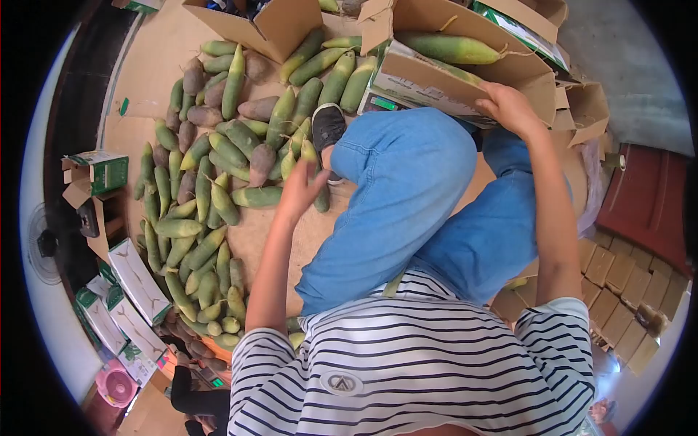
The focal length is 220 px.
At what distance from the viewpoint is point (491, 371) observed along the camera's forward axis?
0.512ft

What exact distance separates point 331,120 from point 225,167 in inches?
13.82

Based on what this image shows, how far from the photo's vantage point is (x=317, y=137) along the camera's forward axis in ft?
1.946

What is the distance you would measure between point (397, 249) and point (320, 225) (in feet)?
1.482

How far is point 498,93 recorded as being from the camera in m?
0.259

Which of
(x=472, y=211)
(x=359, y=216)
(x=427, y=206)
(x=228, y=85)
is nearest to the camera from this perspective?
(x=427, y=206)

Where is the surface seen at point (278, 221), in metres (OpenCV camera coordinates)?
(-0.134, 0.013, 0.343)

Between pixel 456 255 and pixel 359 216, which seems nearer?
pixel 359 216

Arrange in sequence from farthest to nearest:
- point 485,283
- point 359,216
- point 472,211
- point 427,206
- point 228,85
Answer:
point 228,85, point 472,211, point 485,283, point 359,216, point 427,206

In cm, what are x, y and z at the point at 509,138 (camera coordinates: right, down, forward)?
(35.7, -18.1, 43.3)

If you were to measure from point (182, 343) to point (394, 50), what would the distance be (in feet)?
5.084

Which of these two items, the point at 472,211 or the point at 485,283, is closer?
the point at 485,283

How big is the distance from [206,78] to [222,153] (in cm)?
35.0

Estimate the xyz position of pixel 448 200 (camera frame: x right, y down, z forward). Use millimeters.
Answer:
(94, -14, 232)

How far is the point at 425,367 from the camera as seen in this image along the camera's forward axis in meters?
0.184

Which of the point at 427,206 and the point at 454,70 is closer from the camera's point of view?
the point at 427,206

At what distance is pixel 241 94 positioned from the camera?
57.8cm

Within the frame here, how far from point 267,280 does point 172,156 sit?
2.217ft

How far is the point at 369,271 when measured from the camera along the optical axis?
11.59 inches

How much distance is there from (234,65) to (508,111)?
697 millimetres

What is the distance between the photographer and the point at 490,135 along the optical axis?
51.0 cm

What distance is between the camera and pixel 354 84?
0.563m

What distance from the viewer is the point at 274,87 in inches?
22.87
